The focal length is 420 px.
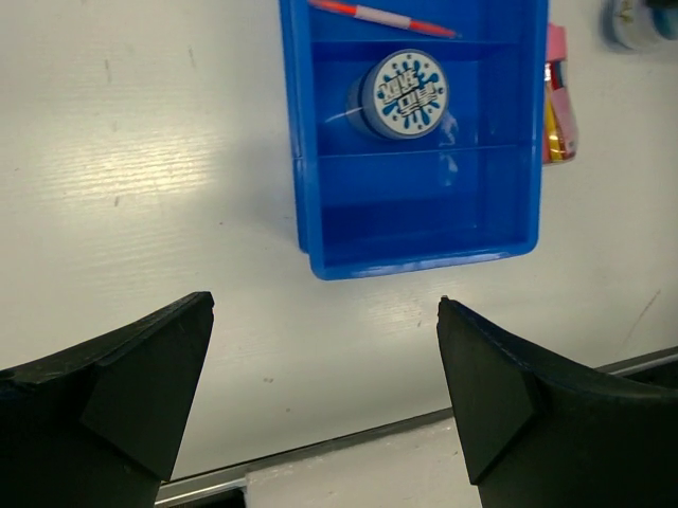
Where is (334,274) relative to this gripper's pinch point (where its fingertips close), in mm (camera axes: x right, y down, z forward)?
(2, -4, 165)

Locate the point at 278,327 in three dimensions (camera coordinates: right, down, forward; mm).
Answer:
(-58, 67, 399)

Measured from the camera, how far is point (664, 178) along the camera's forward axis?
48.4 cm

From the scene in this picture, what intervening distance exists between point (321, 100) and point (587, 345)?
42.9 centimetres

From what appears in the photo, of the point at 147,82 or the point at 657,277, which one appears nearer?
the point at 147,82

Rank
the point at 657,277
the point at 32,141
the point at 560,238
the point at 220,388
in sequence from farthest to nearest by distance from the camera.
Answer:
1. the point at 657,277
2. the point at 560,238
3. the point at 220,388
4. the point at 32,141

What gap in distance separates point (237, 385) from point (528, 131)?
1.139ft

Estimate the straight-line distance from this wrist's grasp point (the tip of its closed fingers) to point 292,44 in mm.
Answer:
211

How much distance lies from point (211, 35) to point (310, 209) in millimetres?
170

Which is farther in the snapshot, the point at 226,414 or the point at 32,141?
the point at 226,414

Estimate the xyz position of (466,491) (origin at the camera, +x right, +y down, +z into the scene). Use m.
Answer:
(0.154, 0.282, 0.497)

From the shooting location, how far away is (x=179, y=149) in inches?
13.58

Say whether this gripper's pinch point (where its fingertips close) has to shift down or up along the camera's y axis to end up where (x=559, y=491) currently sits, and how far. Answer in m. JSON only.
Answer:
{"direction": "down", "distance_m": 0.023}

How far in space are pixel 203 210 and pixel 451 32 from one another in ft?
0.907

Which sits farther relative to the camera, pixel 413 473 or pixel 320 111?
pixel 413 473

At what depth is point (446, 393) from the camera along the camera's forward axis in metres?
0.467

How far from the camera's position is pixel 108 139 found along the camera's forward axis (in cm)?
33.0

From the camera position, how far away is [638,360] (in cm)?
53.3

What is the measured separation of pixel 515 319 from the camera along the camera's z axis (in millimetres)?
470

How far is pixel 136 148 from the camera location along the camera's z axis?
0.336 m

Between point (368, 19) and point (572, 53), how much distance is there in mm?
224

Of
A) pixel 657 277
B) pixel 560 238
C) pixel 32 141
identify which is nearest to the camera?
pixel 32 141

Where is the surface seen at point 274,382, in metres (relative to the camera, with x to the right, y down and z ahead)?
(-0.063, 0.123, 0.410)

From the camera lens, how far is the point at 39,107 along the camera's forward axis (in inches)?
12.35

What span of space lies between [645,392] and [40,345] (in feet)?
1.365

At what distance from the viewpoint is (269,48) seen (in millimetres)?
347

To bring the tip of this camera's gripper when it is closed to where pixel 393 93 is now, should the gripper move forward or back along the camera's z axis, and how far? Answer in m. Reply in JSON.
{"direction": "forward", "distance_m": 0.157}
